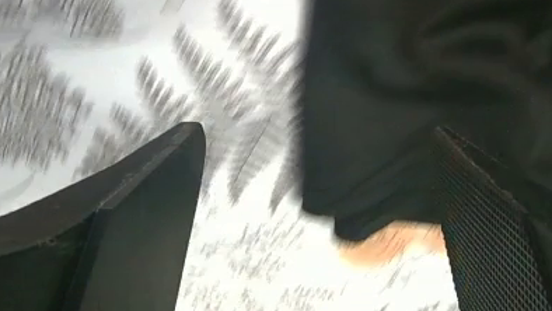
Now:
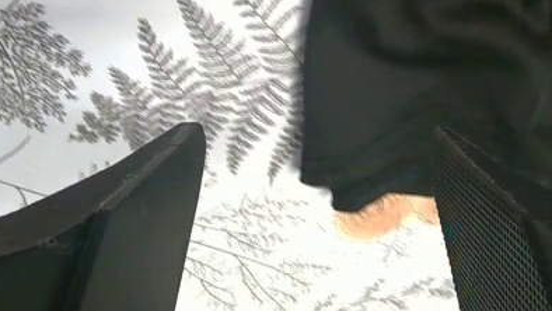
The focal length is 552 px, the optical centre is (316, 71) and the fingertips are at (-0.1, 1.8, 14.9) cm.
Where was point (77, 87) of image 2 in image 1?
[80, 126]
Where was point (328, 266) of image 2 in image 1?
[332, 291]
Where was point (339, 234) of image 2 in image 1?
[343, 261]
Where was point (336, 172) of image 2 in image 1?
[339, 201]
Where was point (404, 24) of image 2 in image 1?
[402, 59]
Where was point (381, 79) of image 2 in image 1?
[381, 111]
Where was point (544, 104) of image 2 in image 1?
[546, 137]
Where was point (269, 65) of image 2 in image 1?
[269, 99]
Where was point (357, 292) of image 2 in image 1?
out of view
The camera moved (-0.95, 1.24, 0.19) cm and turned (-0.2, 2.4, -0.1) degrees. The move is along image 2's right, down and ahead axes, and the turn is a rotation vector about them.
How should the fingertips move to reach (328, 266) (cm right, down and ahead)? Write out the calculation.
In image 1: (332, 291)
Lens distortion: small
Without the rotation = (332, 291) rotated by (0.2, -2.4, 0.1) degrees = (308, 289)
Disparity in y = 289 − 266 = 23 px
Pixels from centre = 289 − 71 = 218 px
Depth = (focal length × move down − pixels from centre × move ahead) ÷ disparity = (552 × 1.24 − 218 × 0.19) ÷ 23 = (684.48 − 41.42) ÷ 23 = 643.06 ÷ 23 = 28.0 cm
Right of the camera = (x − centre x) × depth ÷ focal length = (328 − 316) × 28.0 ÷ 552 = 0.6 cm
Down from the camera = (y − centre y) × depth ÷ focal length = (266 − 71) × 28.0 ÷ 552 = 9.9 cm
From the fingertips = (right, down, depth) − fingertips = (0.6, 9.9, 28.0) − (-0.1, 1.8, 14.9) = (0.7, 8.1, 13.1) cm
Between the fingers? no
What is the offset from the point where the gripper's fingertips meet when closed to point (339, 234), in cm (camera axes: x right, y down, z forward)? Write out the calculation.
In image 1: (343, 261)
Lens distortion: small
Without the rotation = (343, 261) rotated by (0.2, -2.4, 0.1) degrees = (320, 259)
Disparity in y = 259 − 234 = 25 px
Pixels from centre = 259 − 71 = 188 px
Depth = (focal length × move down − pixels from centre × move ahead) ÷ disparity = (552 × 1.24 − 188 × 0.19) ÷ 25 = (684.48 − 35.72) ÷ 25 = 648.76 ÷ 25 = 26.0 cm
Right of the camera = (x − centre x) × depth ÷ focal length = (339 − 316) × 26.0 ÷ 552 = 1.1 cm
Down from the camera = (y − centre y) × depth ÷ focal length = (234 − 71) × 26.0 ÷ 552 = 7.7 cm
From the fingertips = (right, down, depth) − fingertips = (1.1, 7.7, 26.0) − (-0.1, 1.8, 14.9) = (1.2, 5.9, 11.1) cm
Between the fingers? no
